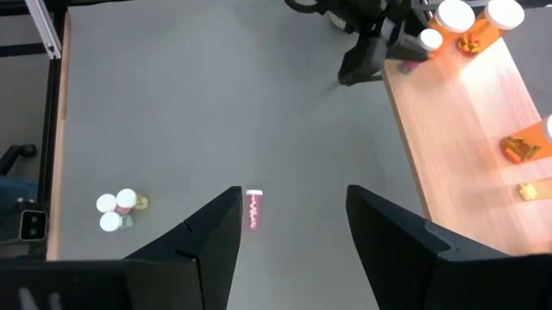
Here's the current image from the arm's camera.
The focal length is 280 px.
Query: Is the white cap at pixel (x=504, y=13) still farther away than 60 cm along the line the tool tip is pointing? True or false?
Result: False
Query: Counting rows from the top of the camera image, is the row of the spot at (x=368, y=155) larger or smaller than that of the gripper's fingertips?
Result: Smaller
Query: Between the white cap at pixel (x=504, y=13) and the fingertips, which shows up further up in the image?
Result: The white cap at pixel (x=504, y=13)
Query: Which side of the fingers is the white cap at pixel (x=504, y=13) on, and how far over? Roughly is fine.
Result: 27 cm right
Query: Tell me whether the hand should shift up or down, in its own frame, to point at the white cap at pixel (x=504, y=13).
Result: Up
